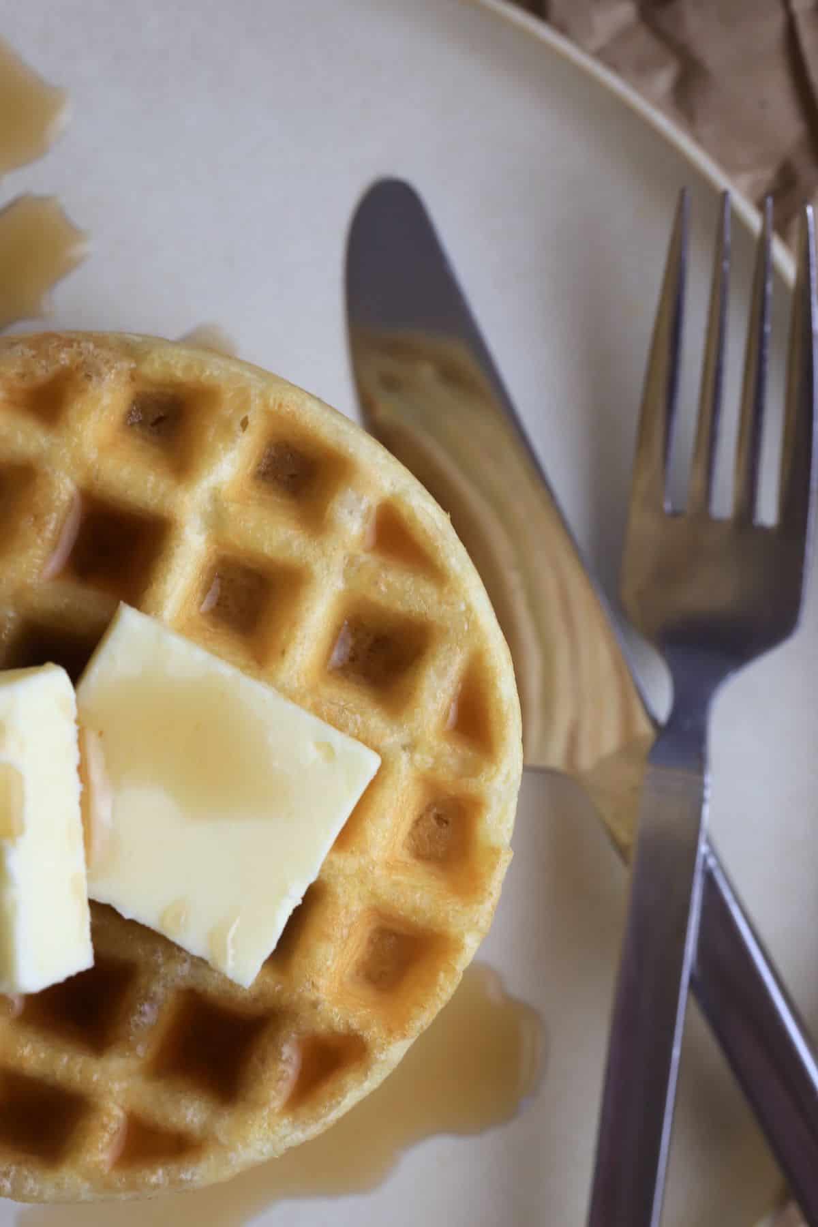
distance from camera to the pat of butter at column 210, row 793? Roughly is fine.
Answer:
I'd estimate 18 cm.
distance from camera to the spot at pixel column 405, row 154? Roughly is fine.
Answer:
I'd estimate 24 cm.
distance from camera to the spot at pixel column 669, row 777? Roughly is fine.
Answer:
I'd estimate 23 cm.
